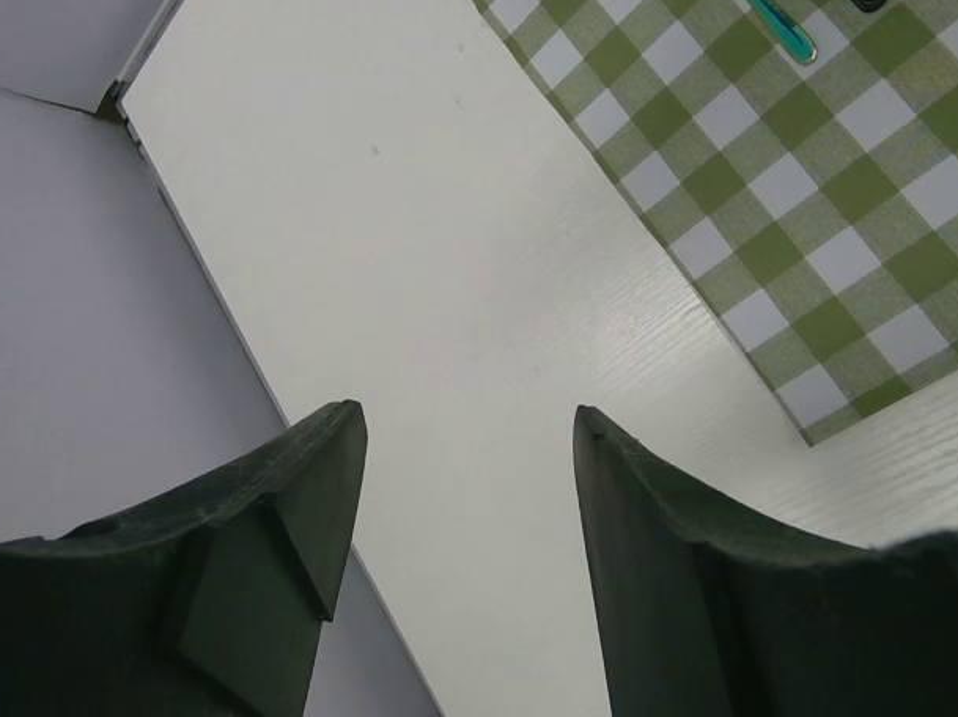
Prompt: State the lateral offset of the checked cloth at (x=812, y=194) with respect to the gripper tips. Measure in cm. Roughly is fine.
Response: My estimate is 17 centimetres right.

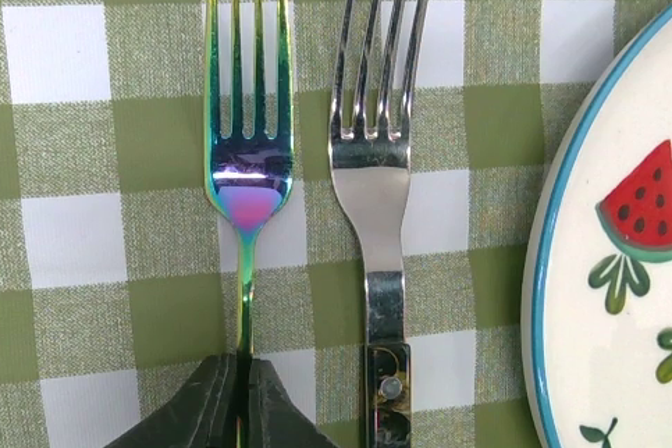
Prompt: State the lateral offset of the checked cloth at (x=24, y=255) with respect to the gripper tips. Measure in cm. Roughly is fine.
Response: My estimate is 6 centimetres left.

